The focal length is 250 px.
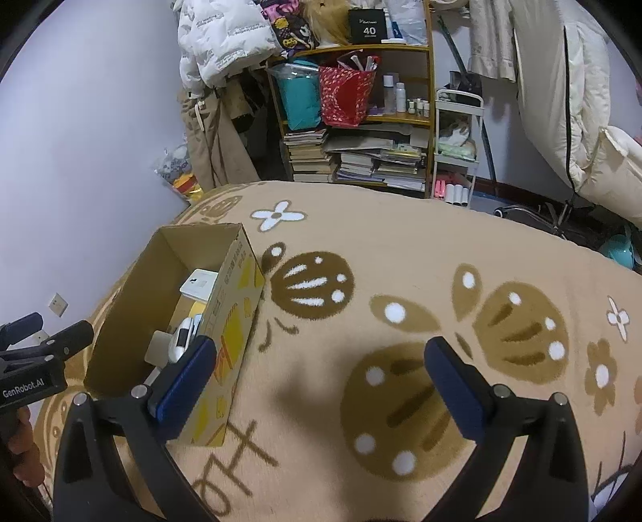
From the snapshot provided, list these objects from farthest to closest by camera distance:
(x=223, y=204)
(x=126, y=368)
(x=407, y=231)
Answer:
1. (x=223, y=204)
2. (x=407, y=231)
3. (x=126, y=368)

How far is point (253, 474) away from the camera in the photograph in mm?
188

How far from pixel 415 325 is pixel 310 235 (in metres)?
0.221

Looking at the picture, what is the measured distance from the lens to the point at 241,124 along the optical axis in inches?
40.81

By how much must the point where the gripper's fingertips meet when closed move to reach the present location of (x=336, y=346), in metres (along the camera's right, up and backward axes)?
(0.019, -0.057, -0.151)

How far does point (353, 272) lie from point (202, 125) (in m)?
1.039

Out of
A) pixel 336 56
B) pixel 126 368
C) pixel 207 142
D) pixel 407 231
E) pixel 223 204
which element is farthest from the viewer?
pixel 207 142

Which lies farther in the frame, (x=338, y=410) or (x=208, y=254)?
(x=208, y=254)

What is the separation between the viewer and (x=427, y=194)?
1044mm

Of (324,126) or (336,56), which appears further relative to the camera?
(324,126)

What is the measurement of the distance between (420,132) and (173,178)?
1.203 meters

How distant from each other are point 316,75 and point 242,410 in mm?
1066

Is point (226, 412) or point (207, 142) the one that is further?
point (207, 142)

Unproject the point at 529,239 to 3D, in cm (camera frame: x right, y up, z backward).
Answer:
(39.5, 5.2, -33.9)

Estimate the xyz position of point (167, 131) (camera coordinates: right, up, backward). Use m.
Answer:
(-0.821, 0.734, -1.005)

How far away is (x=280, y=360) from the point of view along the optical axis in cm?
27.8

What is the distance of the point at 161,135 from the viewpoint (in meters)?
0.981

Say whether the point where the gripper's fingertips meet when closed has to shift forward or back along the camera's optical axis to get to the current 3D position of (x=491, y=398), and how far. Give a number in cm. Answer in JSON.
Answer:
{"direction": "back", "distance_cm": 7.1}

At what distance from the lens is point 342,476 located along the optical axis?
0.597ft

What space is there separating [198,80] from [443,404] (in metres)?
1.214

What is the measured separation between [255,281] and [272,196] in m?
0.267

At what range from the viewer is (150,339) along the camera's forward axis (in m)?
0.279

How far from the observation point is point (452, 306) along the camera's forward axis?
0.944 feet

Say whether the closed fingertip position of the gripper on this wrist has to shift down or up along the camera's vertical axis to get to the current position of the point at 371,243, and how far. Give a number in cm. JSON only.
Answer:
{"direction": "up", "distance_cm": 7.3}

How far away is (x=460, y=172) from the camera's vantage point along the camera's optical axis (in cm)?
102.7

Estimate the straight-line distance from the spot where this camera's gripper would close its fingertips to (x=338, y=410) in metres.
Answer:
0.155

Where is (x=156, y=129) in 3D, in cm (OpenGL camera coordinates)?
(-85.8, 72.5, -94.2)
